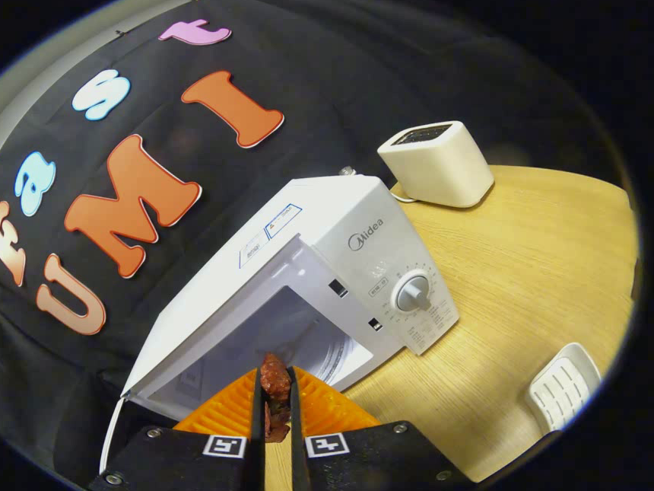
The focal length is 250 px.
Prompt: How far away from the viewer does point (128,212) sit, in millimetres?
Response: 483 mm.

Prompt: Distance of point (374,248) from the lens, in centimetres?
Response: Point (374,248) sits about 19.4 cm away.

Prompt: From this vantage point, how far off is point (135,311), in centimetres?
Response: 55.0 cm or so.

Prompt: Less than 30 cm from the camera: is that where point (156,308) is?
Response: No.

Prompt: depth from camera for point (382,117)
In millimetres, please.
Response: 669 mm or so.

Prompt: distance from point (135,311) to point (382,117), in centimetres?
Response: They're about 104.7 cm apart.

